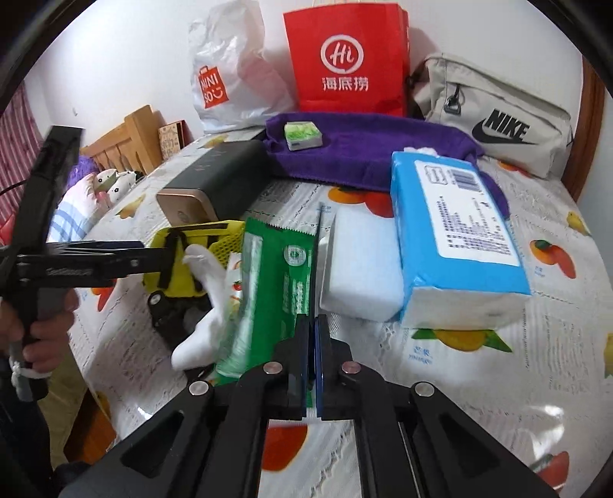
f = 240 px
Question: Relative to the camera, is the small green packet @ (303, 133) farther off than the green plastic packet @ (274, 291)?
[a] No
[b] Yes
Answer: b

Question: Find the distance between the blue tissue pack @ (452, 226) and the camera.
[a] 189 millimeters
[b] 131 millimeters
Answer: b

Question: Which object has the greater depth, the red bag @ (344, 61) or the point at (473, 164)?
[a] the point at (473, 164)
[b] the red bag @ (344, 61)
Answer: b

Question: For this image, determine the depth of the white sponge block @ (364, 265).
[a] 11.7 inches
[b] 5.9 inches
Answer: b

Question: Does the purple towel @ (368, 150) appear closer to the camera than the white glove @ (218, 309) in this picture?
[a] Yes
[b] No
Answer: b

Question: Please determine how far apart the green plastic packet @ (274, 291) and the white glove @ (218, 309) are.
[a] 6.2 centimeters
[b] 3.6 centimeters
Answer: b

